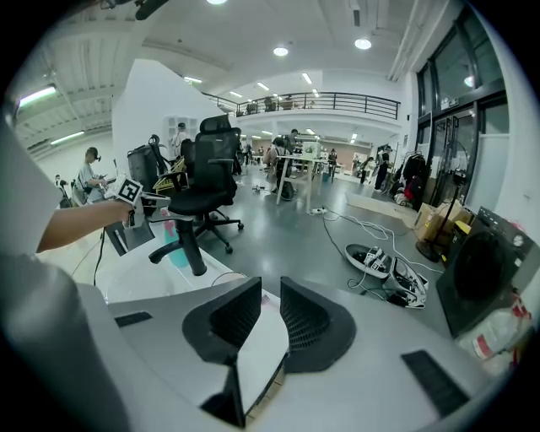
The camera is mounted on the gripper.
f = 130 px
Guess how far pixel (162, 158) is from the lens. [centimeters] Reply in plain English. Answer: Seen from the camera, pixel (162, 158) lies at a depth of 149.3 centimeters.
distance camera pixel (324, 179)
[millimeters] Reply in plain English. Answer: The distance between the lens and pixel (324, 179) is 4074 millimeters.
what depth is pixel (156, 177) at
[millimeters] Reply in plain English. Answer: Pixel (156, 177) sits 1760 millimeters from the camera.
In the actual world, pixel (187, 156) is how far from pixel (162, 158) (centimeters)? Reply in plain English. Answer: The real-world distance between pixel (187, 156) and pixel (162, 158) is approximately 59.2 centimeters.
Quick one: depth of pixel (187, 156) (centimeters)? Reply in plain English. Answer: Seen from the camera, pixel (187, 156) lies at a depth of 138.7 centimeters.
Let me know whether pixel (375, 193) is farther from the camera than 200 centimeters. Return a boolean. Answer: true
